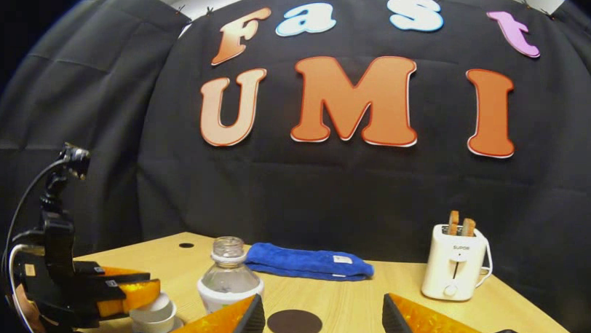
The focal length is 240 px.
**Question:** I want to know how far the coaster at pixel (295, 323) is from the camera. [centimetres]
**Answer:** 27.1 centimetres

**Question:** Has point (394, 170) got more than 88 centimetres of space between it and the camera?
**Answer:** No

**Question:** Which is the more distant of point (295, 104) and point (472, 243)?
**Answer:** Point (295, 104)

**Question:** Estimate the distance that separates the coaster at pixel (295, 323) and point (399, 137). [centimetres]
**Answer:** 48.3 centimetres

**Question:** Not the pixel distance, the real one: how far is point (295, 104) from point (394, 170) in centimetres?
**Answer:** 32.5 centimetres

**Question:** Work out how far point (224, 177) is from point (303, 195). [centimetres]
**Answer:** 26.3 centimetres

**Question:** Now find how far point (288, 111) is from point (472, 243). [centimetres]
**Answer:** 55.5 centimetres

